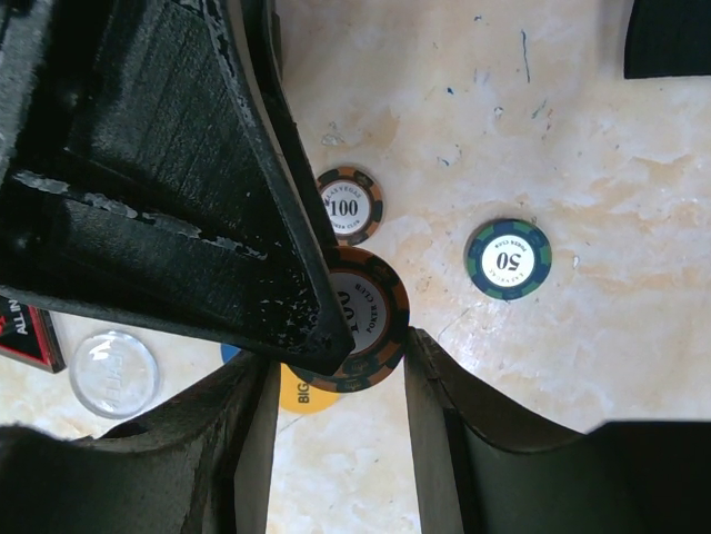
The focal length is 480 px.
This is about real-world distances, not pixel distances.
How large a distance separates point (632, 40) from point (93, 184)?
0.708ft

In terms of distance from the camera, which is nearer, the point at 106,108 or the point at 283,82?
the point at 106,108

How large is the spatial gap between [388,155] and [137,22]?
0.17 metres

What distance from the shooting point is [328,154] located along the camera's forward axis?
244 millimetres

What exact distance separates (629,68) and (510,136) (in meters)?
0.06

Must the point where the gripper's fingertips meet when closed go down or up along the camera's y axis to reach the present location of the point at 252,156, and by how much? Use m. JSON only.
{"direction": "up", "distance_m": 0.043}

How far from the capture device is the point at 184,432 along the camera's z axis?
0.232 feet

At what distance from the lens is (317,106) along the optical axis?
0.24 metres

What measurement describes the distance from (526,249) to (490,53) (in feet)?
0.32

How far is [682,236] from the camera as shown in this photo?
237 mm

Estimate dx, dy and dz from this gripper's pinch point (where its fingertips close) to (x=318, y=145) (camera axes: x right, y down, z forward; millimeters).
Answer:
(-17, -83, 95)

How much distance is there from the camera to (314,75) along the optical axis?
239 mm

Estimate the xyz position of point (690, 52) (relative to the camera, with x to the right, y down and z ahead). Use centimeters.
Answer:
(14.1, -9.0, 19.8)

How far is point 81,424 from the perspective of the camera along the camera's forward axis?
279mm

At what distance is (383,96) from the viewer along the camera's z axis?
0.781 ft

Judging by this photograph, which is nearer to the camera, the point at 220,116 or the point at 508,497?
the point at 508,497

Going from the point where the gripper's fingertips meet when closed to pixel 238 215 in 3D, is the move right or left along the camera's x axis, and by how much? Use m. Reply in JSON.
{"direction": "left", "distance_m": 0.022}

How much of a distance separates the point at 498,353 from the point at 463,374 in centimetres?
16.2

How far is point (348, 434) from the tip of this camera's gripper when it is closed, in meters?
0.14

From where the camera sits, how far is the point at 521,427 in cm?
7.3

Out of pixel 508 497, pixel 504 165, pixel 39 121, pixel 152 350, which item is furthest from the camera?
pixel 152 350

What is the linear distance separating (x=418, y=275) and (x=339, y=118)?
89mm

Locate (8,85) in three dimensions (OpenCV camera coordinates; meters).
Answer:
(-0.053, -0.028, 0.073)

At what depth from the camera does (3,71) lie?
7.2cm

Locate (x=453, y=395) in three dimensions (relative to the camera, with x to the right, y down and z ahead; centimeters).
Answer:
(1.9, 2.4, 9.0)

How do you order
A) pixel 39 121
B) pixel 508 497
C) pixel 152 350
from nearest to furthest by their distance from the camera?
pixel 508 497, pixel 39 121, pixel 152 350

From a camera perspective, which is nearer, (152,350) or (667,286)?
(667,286)
